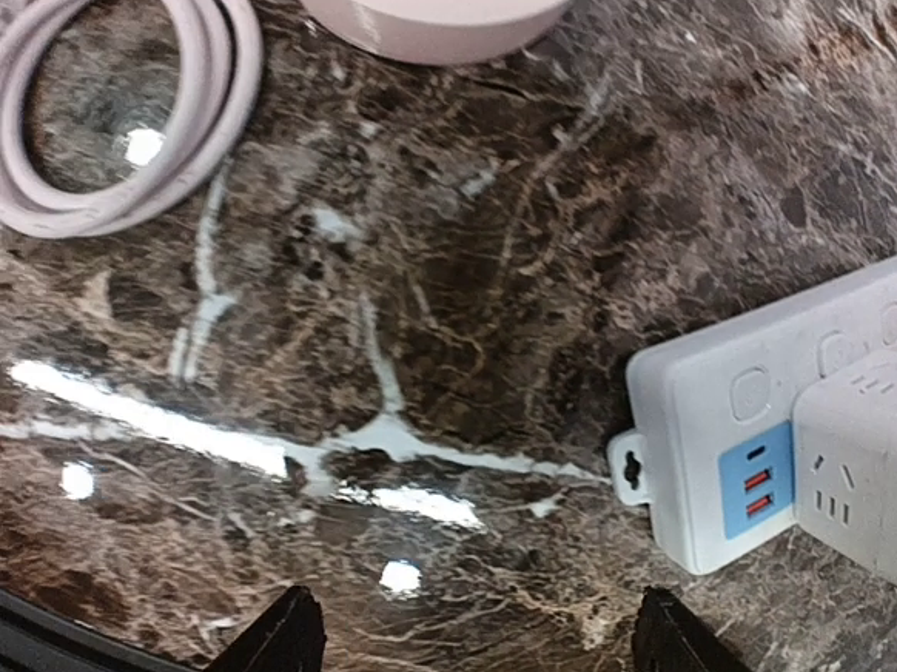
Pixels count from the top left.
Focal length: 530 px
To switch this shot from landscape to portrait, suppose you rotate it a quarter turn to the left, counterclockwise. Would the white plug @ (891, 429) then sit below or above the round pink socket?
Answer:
Above.
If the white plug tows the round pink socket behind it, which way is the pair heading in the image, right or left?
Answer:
Right.
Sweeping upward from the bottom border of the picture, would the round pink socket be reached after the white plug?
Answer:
Yes.
